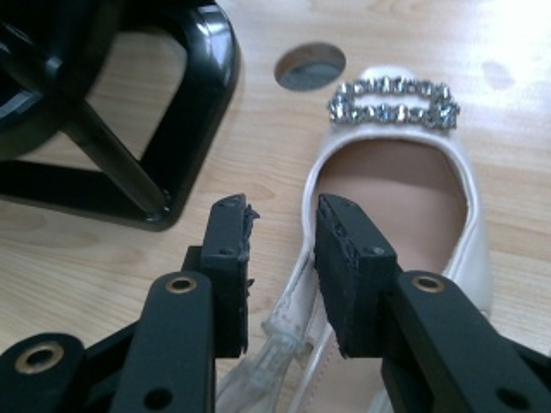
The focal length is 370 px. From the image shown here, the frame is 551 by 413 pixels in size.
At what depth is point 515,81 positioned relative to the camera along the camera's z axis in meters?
0.220

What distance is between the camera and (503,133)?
20.5 cm

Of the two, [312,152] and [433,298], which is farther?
[312,152]

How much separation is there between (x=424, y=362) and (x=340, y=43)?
0.821 feet

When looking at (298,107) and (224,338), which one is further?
(298,107)

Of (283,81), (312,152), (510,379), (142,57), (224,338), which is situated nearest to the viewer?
(510,379)

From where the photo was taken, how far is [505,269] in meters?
0.170

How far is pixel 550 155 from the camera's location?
0.634ft

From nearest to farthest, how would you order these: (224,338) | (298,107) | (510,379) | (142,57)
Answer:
(510,379) → (224,338) → (298,107) → (142,57)

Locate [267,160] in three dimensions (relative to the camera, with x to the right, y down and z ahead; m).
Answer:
(-0.005, -0.028, 0.227)

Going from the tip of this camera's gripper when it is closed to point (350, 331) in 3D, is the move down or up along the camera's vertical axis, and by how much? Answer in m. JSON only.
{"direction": "down", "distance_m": 0.018}

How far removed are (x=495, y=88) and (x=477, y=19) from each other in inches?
2.44

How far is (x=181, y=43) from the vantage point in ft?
1.000

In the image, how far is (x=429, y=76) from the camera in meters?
0.235

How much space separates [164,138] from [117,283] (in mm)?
95

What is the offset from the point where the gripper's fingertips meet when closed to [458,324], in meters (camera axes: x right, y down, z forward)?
(0.028, 0.011, -0.050)

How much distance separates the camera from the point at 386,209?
6.70 inches

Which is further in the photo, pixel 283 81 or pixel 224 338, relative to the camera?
pixel 283 81

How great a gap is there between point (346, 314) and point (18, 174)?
0.871ft

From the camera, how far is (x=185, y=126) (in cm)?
24.0

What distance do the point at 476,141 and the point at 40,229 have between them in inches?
10.58

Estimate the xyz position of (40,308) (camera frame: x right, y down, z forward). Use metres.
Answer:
(-0.136, 0.060, 0.207)

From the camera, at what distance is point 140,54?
1.023 ft

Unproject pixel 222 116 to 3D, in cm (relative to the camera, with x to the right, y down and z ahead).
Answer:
(-3.6, -6.1, 25.2)

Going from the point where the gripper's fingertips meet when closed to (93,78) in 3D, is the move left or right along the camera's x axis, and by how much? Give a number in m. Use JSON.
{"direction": "left", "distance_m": 0.073}

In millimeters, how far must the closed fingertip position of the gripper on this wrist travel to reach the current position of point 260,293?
82

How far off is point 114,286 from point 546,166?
0.233m
